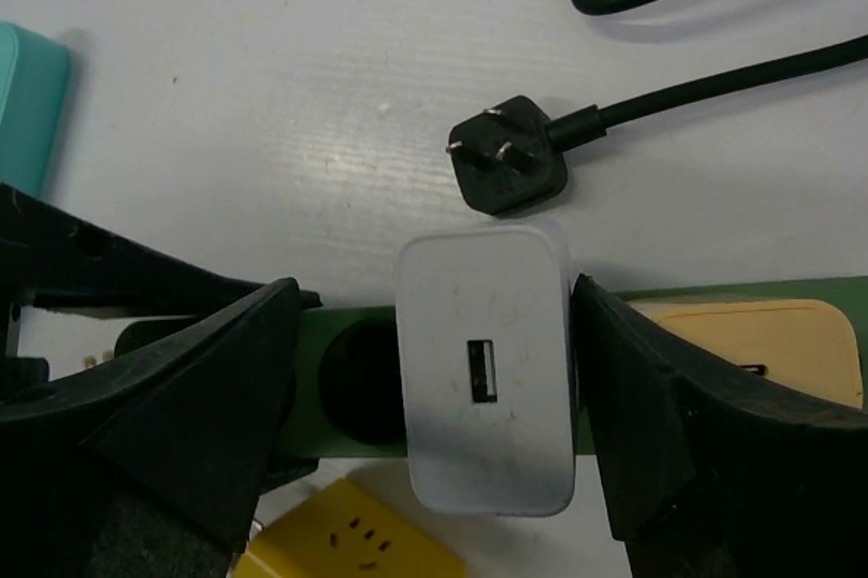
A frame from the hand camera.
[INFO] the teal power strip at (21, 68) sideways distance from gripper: Left: 7.7 inches.
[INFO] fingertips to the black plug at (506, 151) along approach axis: 2.3 inches.
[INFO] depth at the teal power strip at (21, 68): 10.3 inches.
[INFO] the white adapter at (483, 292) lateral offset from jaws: Right: 0.5 inches.
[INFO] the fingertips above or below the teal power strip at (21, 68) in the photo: Below.
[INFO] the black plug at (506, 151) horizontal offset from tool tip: Right: 0.9 inches.
